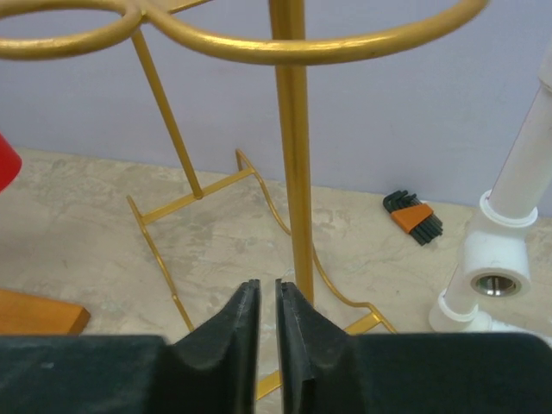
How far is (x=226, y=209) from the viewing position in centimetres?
49.1

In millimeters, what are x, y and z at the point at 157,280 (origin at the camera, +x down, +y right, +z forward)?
(84, -135, 422)

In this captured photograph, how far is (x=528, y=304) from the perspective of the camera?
37.5 centimetres

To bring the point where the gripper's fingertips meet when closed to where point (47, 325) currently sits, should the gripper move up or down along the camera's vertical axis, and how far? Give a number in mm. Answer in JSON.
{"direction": "down", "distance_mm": 91}

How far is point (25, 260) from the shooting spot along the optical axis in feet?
1.49

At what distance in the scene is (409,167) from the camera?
45.5 centimetres

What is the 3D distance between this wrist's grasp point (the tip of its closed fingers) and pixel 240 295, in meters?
0.03

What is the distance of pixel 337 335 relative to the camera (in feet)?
0.28

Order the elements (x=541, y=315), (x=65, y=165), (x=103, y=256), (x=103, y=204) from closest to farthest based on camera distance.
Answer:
1. (x=541, y=315)
2. (x=103, y=256)
3. (x=103, y=204)
4. (x=65, y=165)

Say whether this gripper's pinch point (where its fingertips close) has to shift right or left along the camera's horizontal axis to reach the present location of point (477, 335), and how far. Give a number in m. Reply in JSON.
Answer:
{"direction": "right", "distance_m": 0.022}

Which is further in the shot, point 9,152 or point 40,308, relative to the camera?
point 40,308

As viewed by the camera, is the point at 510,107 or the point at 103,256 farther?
the point at 103,256

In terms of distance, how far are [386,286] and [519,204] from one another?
7.86 inches

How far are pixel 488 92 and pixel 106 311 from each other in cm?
45.5

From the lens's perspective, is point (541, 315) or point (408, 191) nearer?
point (541, 315)

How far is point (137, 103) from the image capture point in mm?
492

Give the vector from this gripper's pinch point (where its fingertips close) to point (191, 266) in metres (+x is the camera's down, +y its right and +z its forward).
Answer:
(0.041, -0.095, 0.285)

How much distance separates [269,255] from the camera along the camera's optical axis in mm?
436

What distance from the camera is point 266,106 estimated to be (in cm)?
44.6

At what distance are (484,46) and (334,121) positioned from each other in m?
0.16

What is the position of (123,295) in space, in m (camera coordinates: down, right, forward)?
(0.098, -0.169, 0.412)

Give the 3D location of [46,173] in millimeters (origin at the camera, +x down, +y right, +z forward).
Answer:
(-51, -351, 565)

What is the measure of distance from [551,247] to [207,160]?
438 mm

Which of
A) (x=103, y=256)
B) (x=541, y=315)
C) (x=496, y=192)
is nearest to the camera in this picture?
(x=496, y=192)

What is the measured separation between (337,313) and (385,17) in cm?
28.8

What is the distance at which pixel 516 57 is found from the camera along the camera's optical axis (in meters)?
0.34

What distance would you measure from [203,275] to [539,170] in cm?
33.0
